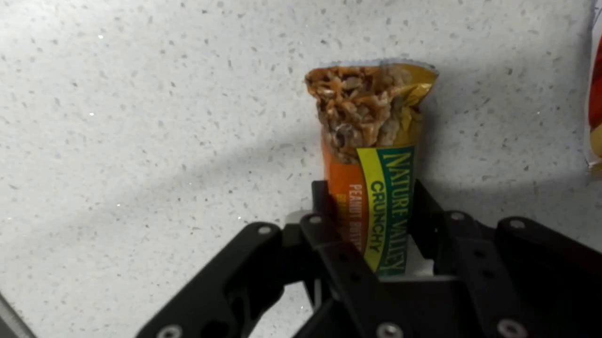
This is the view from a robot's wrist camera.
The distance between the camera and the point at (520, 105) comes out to 15.6 cm.
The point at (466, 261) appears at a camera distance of 9.3 cm.
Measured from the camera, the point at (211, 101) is 16.6 cm away.
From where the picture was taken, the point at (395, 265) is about 15.9 cm away.
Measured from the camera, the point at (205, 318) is 8.2 cm away.
